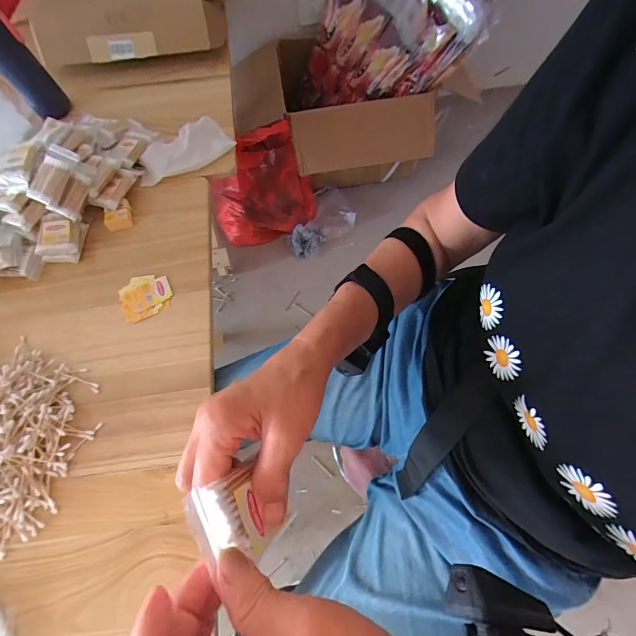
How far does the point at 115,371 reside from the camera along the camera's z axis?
497 millimetres

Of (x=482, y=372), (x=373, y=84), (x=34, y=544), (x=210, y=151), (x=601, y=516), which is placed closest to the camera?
(x=601, y=516)

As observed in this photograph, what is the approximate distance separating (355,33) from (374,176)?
1.232 ft

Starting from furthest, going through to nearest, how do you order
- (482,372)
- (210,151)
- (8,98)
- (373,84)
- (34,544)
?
(373,84)
(8,98)
(210,151)
(34,544)
(482,372)

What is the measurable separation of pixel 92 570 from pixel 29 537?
91 mm

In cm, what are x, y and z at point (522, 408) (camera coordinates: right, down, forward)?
(15.0, 6.6, 25.5)

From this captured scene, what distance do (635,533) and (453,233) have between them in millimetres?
247

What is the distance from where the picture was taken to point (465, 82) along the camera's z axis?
1.075 metres

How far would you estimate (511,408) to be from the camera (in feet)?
0.891

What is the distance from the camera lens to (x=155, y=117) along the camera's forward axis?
29.99 inches

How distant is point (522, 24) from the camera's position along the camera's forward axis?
1.130m

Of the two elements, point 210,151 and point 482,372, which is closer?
point 482,372

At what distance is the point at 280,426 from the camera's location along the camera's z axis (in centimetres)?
21.6

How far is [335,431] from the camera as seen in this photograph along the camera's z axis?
1.528ft

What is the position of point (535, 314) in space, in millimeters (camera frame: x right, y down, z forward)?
(146, -2, 233)

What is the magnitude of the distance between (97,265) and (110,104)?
1.474ft

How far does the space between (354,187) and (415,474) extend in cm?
102.3

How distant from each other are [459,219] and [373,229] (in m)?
0.885

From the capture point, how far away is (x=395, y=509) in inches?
15.92

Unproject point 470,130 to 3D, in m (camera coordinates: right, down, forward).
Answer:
(0.565, -0.695, 1.285)

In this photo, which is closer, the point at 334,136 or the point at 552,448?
the point at 552,448

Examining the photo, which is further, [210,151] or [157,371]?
[210,151]

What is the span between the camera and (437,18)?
2.670 ft
